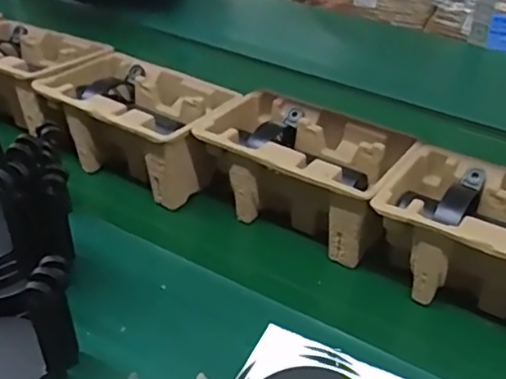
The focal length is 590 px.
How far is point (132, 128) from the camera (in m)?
0.703
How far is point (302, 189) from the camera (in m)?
0.638
